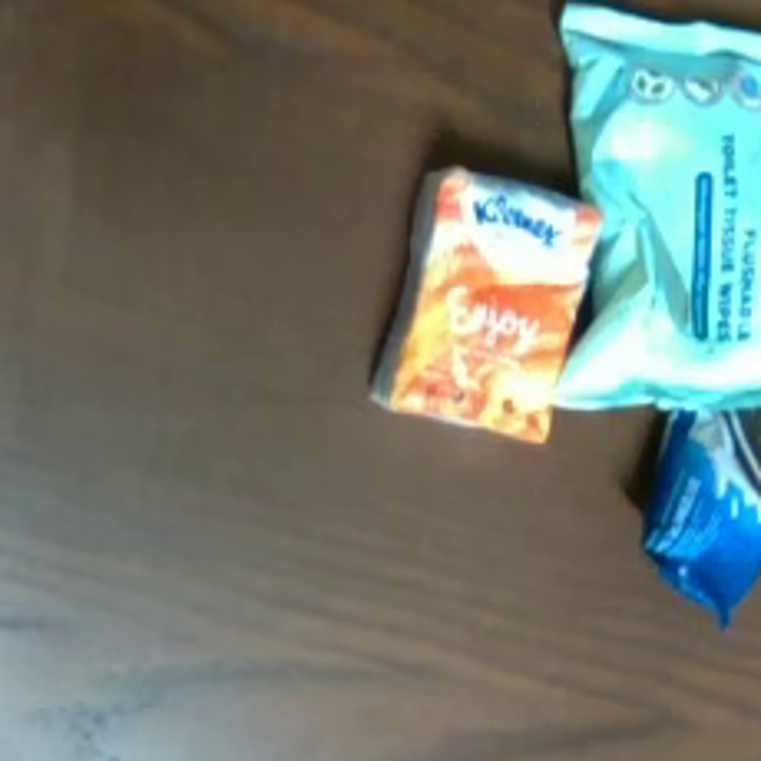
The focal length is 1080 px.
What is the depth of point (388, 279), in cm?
33.8
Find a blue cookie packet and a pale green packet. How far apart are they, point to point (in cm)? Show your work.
Blue cookie packet: pixel (746, 458), depth ≈ 33.4 cm
Pale green packet: pixel (693, 90), depth ≈ 31.2 cm
Offset in the image plane ≈ 11.0 cm
Depth offset = 33.4 − 31.2 = 2.2 cm
Distance = √(offset in the image plane² + depth offset²) = √(11.0² + 2.2²) = 11.2 cm
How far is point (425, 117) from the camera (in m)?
0.333
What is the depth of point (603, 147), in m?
0.321
